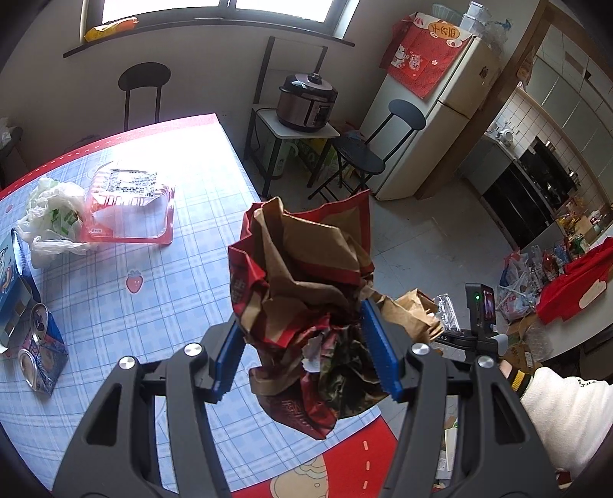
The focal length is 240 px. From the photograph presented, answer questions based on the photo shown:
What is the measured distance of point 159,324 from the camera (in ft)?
0.713

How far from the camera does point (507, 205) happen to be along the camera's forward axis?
2.159 meters

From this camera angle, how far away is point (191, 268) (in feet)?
0.874

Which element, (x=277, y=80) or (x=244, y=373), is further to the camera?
(x=277, y=80)

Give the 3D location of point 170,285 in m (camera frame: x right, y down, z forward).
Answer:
(-0.163, 0.048, 0.246)

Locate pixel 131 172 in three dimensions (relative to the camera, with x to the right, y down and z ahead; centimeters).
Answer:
(-23.4, -9.8, 24.1)

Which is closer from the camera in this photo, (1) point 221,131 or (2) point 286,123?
(1) point 221,131

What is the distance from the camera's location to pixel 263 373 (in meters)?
0.095

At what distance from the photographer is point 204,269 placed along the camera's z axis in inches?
10.66

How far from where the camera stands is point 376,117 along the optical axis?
1399mm

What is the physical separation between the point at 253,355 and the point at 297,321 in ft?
0.559

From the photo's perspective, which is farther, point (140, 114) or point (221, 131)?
point (140, 114)

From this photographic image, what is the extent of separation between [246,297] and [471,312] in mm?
340

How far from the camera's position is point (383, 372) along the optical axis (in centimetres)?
7.7

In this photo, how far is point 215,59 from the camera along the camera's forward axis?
828 mm

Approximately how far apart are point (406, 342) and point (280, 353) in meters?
0.052

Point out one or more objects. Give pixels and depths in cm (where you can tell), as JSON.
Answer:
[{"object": "crumpled brown-and-red paper bag", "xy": [302, 290], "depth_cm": 9.8}, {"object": "tabletop", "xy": [161, 306], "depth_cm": 22.9}, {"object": "clear plastic tray", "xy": [130, 207]}]

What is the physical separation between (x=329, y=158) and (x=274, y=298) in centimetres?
141.5
